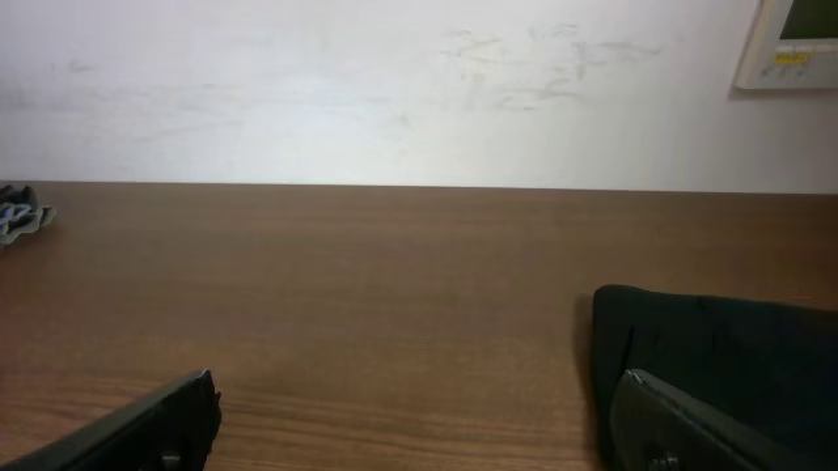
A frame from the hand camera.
**what's the forward distance to the dark fabric at (743, 352) from the fingertips along the tool axis**
17 cm

**Is the dark fabric at (743, 352) to your left, gripper-wise? Return a boolean.**
false

